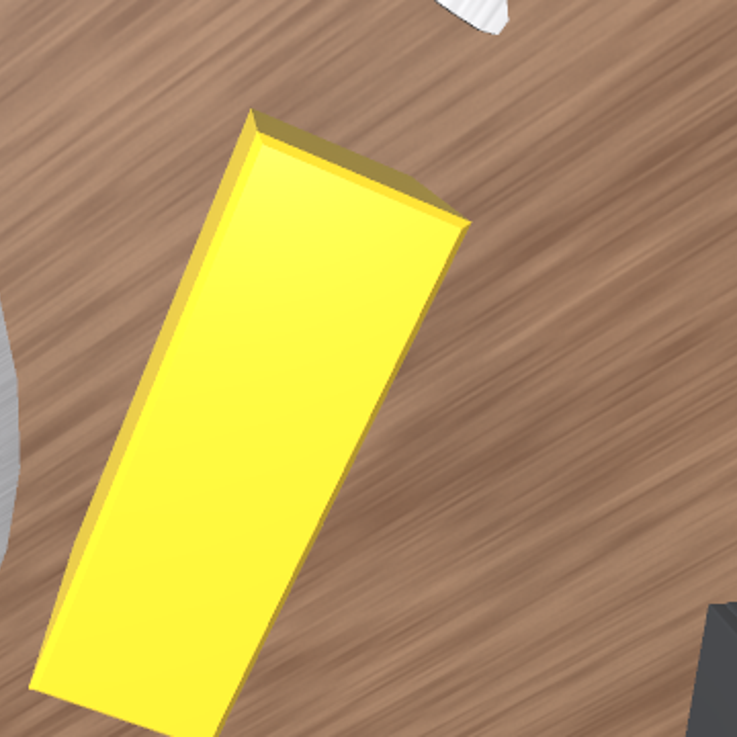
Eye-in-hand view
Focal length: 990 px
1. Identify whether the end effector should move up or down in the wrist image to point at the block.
up
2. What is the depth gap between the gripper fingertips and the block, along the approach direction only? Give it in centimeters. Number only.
3.7
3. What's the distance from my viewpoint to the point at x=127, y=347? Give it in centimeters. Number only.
18.3
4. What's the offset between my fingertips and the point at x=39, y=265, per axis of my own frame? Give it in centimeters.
left by 3.3, up by 2.9, forward by 8.5
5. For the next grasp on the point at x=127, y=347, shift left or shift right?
left
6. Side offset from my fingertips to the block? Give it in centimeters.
right by 0.3
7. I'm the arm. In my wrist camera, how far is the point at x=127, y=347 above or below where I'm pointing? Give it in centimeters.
up by 1.3
